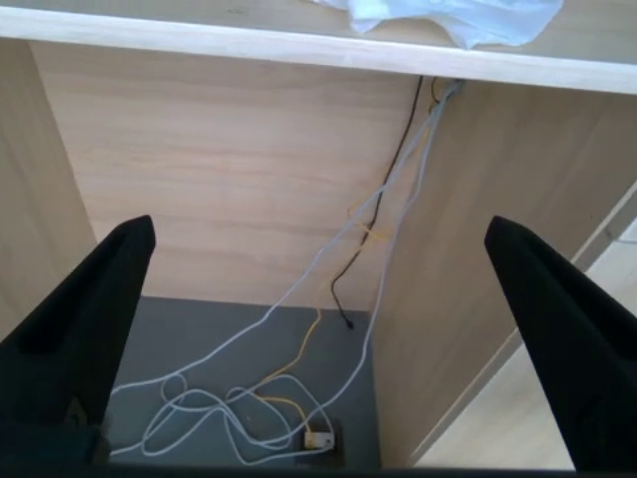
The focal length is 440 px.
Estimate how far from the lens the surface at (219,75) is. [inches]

32.6 in.

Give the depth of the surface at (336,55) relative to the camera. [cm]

24.6 cm.

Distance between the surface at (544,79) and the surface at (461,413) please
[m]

0.570 m.

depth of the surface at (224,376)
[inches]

45.7 in.

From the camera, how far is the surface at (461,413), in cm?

69.6 cm.

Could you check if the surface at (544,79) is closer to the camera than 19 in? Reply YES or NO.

YES.

